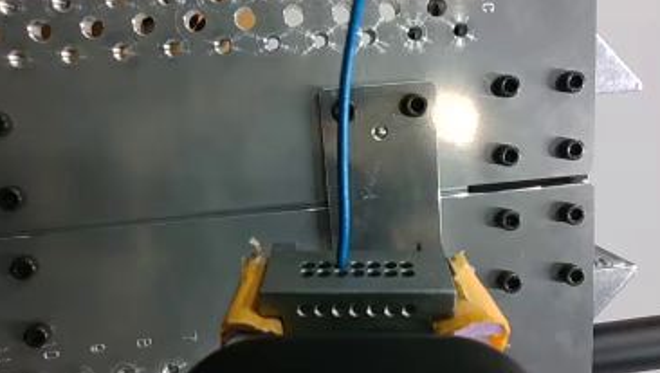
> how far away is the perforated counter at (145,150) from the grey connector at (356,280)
approx. 14.5 cm
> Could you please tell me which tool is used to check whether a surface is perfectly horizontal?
A spirit level
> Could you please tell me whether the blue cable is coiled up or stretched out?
Stretched out
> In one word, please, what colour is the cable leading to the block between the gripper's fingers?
Blue
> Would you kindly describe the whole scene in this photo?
A wrist or gripper camera looks at a dark grey metal surface with black bolts and rows of holes near the top. A smaller metal plate is bolted near the middle, and a blue cable runs down to a dark block with small holes. Yellowish, worn-looking pieces sit on either side of the block.
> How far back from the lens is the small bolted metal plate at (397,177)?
approx. 23.6 cm
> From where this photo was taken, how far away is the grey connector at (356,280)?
approx. 11.6 cm
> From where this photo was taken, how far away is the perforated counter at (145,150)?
approx. 23.0 cm
